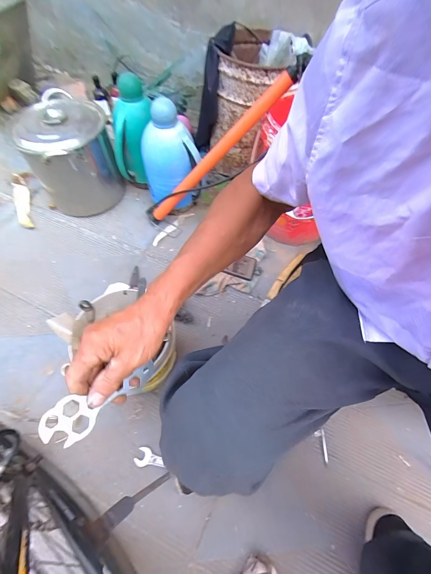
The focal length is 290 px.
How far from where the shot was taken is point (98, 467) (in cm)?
62.4

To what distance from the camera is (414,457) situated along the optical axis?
2.180ft

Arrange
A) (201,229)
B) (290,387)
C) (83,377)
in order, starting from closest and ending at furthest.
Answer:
1. (290,387)
2. (83,377)
3. (201,229)

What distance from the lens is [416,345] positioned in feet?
0.93

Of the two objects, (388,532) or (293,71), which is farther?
(293,71)

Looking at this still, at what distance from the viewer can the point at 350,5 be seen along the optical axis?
0.20 metres

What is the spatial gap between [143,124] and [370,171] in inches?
31.94

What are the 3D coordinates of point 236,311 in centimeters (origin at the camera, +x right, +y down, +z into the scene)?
(6.1, 7.0, 82.1)

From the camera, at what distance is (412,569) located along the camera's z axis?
376mm

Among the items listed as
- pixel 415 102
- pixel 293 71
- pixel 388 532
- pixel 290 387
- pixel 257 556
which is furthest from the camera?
pixel 293 71

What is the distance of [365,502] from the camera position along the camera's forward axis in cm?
60.8

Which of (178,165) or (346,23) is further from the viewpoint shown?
(178,165)

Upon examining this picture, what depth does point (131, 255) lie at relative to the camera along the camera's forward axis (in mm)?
919

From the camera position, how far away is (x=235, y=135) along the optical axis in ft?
2.38

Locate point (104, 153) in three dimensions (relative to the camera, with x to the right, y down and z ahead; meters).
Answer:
(-0.345, -0.416, 0.892)

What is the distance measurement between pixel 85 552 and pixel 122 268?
0.69 meters

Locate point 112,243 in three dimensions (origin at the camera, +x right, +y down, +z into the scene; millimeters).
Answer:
(-336, -141, 936)

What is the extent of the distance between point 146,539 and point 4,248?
890 millimetres

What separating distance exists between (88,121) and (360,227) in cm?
87.7

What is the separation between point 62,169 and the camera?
0.89 metres

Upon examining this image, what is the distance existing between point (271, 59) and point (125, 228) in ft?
2.38

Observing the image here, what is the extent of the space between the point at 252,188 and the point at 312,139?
0.14 metres

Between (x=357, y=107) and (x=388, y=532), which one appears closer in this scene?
(x=357, y=107)
